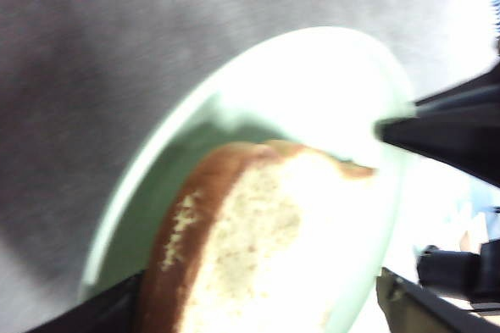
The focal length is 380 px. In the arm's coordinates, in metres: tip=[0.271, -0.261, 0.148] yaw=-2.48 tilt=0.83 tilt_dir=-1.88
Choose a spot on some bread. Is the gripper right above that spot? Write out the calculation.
Bread: pixel (241, 280)
Where the gripper would land: (263, 281)
Gap right in the image: about -0.016 m
Gap up in the image: about 0.002 m
Image right, in the arm's axes = (cos(yaw), sin(yaw)) = (cos(-2.48), sin(-2.48)) = (-0.789, -0.614)
Image up, in the arm's axes = (-sin(yaw), cos(yaw)) = (0.614, -0.789)
Move = gap right * image right + gap up * image up = -0.016 * (-0.789, -0.614) + 0.002 * (0.614, -0.789) = (0.014, 0.008) m
New position = tip + move = (0.271, -0.261) + (0.014, 0.008) = (0.285, -0.253) m
Distance to move = sqrt(0.014^2 + 0.008^2) = 0.016 m
Lined up (within 0.02 m)? 0.016 < 0.02, so yes
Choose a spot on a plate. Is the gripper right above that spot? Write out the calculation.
Plate: pixel (325, 93)
Where the gripper would land: (263, 281)
Gap right in the image: about 0.048 m
Gap up in the image: about 0.081 m
Image right, in the arm's axes = (cos(yaw), sin(yaw)) = (cos(-2.48), sin(-2.48)) = (-0.789, -0.614)
Image up, in the arm's axes = (-sin(yaw), cos(yaw)) = (0.614, -0.789)
Move = gap right * image right + gap up * image up = 0.048 * (-0.789, -0.614) + 0.081 * (0.614, -0.789) = (0.012, -0.093) m
New position = tip + move = (0.271, -0.261) + (0.012, -0.093) = (0.283, -0.354) m
Distance to move = sqrt(0.012^2 + (-0.093)^2) = 0.094 m
Lined up (within 0.02 m)? 0.094 >= 0.02, so no
